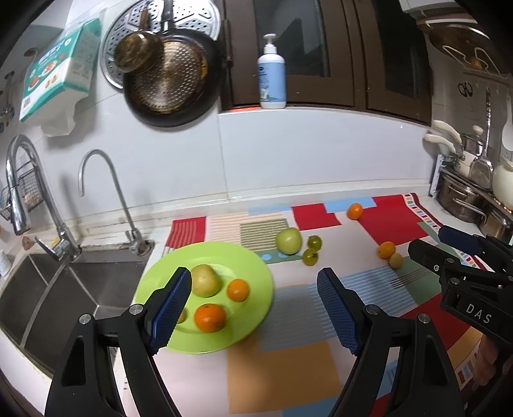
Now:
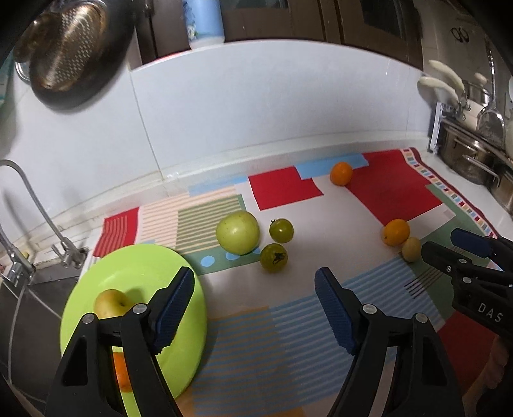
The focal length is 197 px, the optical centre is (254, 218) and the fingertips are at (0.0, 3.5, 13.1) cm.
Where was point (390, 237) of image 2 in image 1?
[382, 252]
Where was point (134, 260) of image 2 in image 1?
[214, 251]
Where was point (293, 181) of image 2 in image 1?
[321, 213]
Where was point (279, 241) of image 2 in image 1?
[313, 248]
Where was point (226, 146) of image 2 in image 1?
[279, 182]
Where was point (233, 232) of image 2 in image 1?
[288, 239]
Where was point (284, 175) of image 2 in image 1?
[316, 209]
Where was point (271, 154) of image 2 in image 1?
[309, 192]
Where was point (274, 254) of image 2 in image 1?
[312, 254]
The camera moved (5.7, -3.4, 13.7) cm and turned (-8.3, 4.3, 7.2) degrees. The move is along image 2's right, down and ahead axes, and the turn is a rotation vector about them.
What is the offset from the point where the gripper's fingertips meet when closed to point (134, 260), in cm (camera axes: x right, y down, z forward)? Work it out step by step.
In image 1: (214, 251)
Lens distortion: too large to triangulate
Estimated depth ~ 22.2 cm
Right of the camera ~ -15.9 cm
Down from the camera ~ 5.7 cm
Offset = (right, down, depth) - fingertips = (-15.9, 5.7, 22.2) - (0.0, 3.5, 13.1) = (-15.9, 2.2, 9.1) cm
Is that point where the fingertips would close? no
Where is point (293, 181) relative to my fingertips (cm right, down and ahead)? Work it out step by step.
In image 1: (321, 213)
Lens distortion: too large to triangulate
Estimated depth ~ 32.6 cm
Right of the camera ~ 6.7 cm
Down from the camera ~ -6.3 cm
Offset = (right, down, depth) - fingertips = (6.7, -6.3, 32.6) - (0.0, 3.5, 13.1) = (6.7, -9.8, 19.5) cm
Is that point where the fingertips would close? no
